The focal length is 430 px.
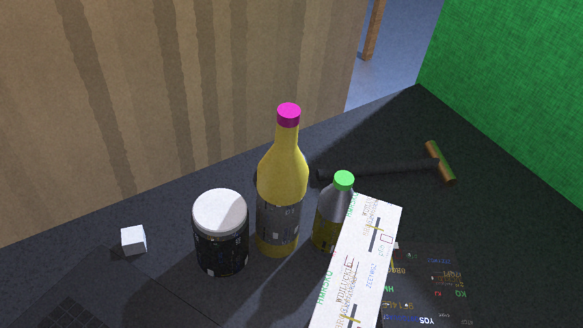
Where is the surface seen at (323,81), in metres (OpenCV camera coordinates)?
(0.097, -0.252, 1.316)

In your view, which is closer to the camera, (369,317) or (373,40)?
(369,317)

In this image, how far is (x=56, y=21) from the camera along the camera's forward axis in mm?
777

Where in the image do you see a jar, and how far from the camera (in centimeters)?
(220, 232), 61.0 centimeters

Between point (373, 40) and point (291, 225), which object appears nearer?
point (291, 225)

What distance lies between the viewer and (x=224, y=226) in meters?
0.61

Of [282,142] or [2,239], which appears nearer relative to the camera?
[282,142]

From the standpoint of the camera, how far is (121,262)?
0.70m

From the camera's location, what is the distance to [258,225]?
27.50 inches

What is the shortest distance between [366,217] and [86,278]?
1.552 feet

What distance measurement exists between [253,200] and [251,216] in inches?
1.43

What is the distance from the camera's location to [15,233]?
3.427 ft

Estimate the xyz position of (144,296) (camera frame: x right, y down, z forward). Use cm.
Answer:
(-22.7, 20.4, 66.4)

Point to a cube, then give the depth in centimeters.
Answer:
(133, 240), 70.3 centimeters

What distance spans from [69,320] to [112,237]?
152 millimetres

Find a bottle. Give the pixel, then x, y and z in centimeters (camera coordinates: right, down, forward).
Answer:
(281,187), at (-1.4, 3.3, 60.1)

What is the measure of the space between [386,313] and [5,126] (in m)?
0.80

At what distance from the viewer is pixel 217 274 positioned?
0.69m

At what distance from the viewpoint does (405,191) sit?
2.834 feet

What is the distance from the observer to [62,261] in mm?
705
